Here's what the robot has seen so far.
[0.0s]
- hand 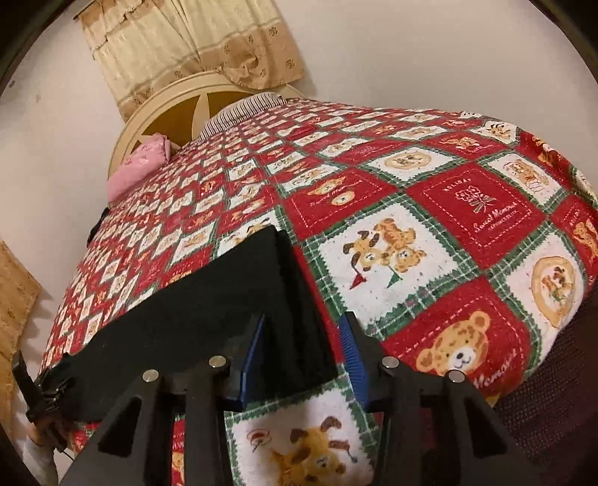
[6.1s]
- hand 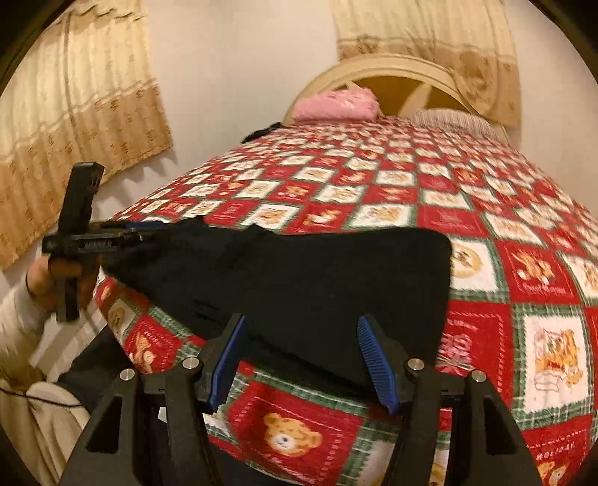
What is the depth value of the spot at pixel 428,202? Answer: Its depth is about 30.3 centimetres.
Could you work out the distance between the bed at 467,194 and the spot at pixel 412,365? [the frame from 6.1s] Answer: It comes to 39.0 centimetres.
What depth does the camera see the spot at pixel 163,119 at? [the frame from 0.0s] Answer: 133.3 centimetres from the camera.
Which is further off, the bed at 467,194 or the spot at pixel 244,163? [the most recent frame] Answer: I think the spot at pixel 244,163.
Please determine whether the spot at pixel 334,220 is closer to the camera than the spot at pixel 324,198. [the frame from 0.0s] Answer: Yes.
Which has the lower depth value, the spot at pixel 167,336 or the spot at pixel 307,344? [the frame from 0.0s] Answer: The spot at pixel 307,344 is the nearer one.
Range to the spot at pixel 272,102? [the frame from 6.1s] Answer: Depth: 183.2 centimetres.
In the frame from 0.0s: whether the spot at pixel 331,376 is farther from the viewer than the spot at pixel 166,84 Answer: No.
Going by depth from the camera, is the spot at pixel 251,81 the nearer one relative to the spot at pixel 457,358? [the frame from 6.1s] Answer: No.
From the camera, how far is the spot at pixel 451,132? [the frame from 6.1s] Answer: 93.8 centimetres.
